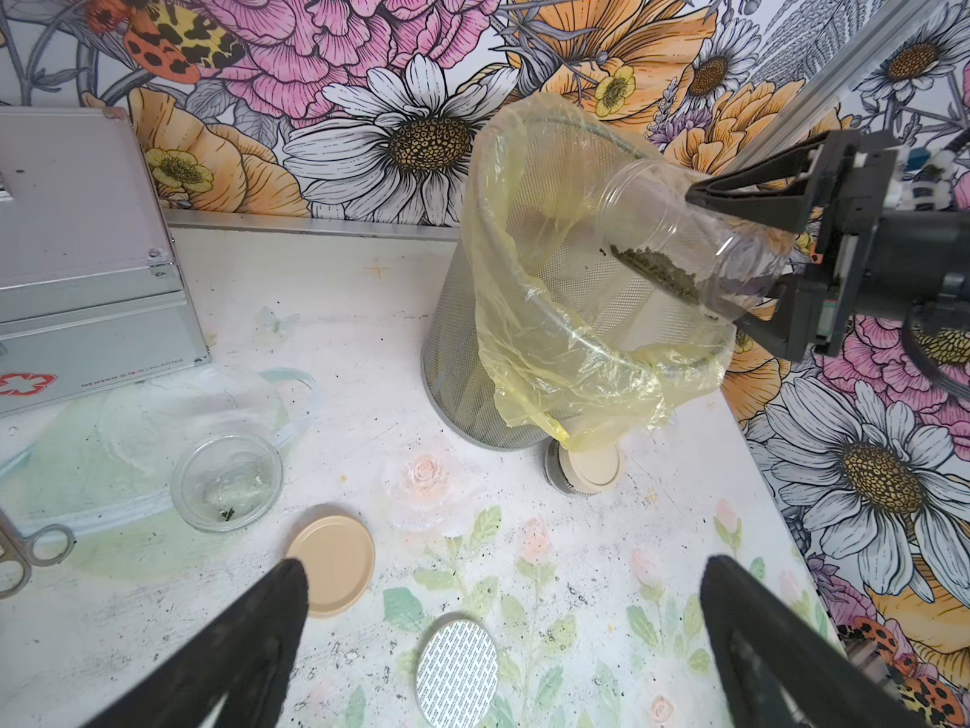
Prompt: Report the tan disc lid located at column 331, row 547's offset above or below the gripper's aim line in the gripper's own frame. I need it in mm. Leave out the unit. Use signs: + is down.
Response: 242

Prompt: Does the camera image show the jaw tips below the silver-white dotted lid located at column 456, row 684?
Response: no

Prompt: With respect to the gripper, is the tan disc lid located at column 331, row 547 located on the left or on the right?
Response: left

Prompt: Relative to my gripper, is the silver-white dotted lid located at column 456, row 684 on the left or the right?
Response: left

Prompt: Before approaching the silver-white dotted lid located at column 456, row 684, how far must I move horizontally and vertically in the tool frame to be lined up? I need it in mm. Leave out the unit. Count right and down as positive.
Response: -51, 347

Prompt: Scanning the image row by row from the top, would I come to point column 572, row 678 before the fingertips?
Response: no

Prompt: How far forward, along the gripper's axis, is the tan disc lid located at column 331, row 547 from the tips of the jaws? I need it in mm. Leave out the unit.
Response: 206

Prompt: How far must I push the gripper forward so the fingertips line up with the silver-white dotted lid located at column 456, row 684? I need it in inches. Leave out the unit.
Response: 5.9

